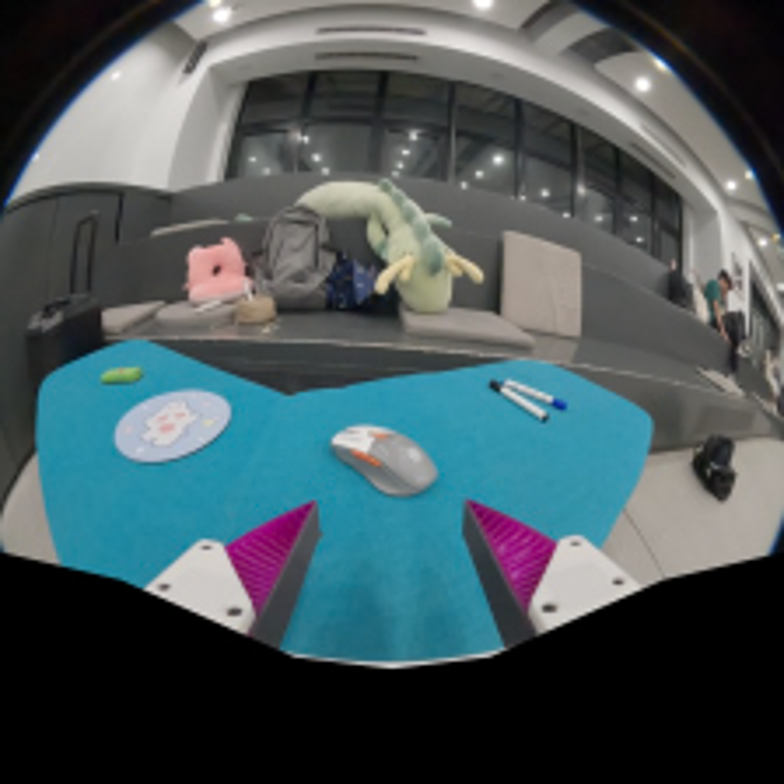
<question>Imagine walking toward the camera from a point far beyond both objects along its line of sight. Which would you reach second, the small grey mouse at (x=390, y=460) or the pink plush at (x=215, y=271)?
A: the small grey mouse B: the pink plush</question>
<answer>A</answer>
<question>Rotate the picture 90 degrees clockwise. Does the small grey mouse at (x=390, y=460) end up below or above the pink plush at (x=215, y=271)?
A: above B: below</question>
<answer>B</answer>
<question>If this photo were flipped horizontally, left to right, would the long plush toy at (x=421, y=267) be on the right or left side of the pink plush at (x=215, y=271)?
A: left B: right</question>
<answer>A</answer>
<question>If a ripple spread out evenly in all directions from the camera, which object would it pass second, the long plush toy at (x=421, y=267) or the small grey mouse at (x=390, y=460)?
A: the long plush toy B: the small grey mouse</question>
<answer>A</answer>
